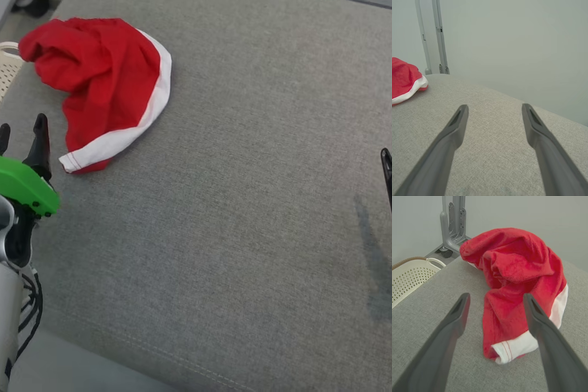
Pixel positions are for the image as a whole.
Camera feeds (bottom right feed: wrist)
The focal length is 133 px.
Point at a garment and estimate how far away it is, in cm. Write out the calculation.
Pixel: (514, 285)
Edge pixels: (504, 227), (532, 350)
Apparent size = √((532 − 504)² + (350 − 227)²) = 126 px
Physical size ≈ 15.7 cm
Depth = focal length × physical size ÷ apparent size = 133 × 15.7 ÷ 126 = 16.6 cm
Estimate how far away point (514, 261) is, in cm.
16.4
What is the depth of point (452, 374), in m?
0.157
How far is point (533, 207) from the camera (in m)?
0.565
